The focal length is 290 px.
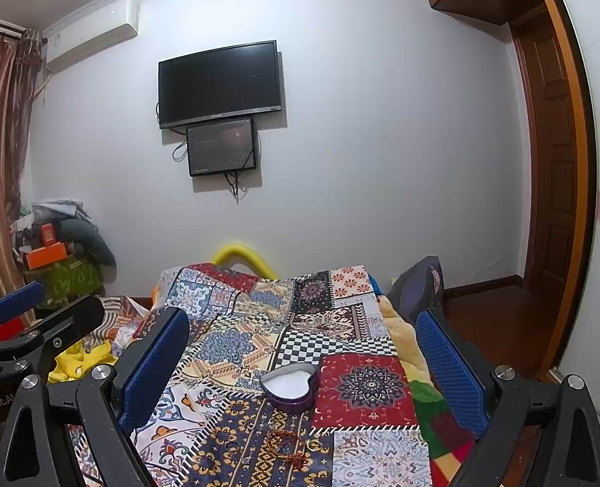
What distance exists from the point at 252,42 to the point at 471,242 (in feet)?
6.220

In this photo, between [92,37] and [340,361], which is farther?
[92,37]

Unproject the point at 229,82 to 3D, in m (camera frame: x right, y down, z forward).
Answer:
(-0.397, -0.899, 1.397)

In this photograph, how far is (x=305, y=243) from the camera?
67.26 inches

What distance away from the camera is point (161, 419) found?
0.338 metres

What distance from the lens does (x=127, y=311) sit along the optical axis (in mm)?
1080

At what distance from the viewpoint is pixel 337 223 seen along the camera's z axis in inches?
66.23

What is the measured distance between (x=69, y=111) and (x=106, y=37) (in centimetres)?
60.1

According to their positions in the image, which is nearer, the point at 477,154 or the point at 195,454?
the point at 195,454

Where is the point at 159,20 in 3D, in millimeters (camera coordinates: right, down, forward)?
(-934, -1470, 1313)

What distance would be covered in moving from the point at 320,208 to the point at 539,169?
1.566 meters

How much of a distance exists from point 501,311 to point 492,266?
0.392m

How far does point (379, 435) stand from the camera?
318 millimetres

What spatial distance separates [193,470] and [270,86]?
5.345 feet

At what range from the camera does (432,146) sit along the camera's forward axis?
61.90 inches

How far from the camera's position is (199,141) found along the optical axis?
147.3cm

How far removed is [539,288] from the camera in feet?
4.999

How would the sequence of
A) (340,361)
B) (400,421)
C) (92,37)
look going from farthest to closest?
(92,37) > (340,361) > (400,421)

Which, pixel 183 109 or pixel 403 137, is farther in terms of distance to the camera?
pixel 403 137

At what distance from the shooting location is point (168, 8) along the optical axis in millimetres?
1291

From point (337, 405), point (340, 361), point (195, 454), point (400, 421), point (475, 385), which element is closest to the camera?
point (475, 385)

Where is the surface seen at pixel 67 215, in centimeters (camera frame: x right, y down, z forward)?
(-149.8, -16.6, 140.7)

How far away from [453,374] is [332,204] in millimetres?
1596
